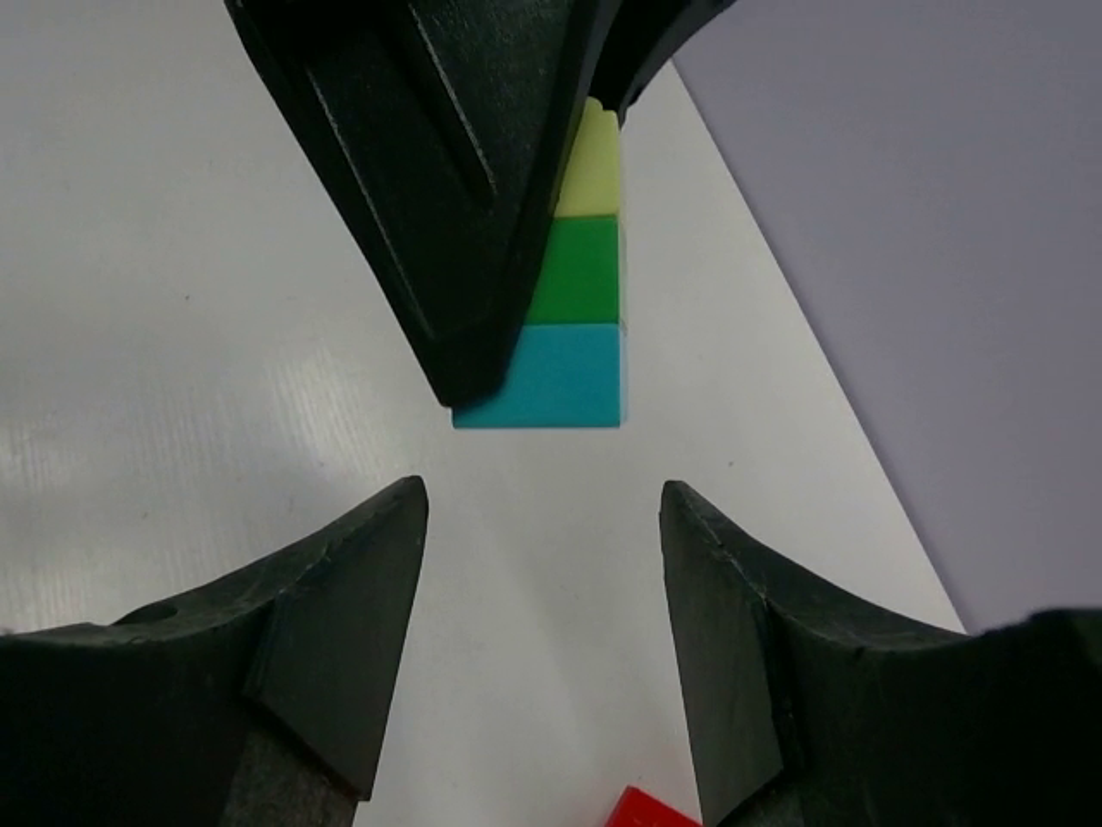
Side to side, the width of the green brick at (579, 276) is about 1.3 cm.
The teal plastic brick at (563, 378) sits 12.2 cm from the camera.
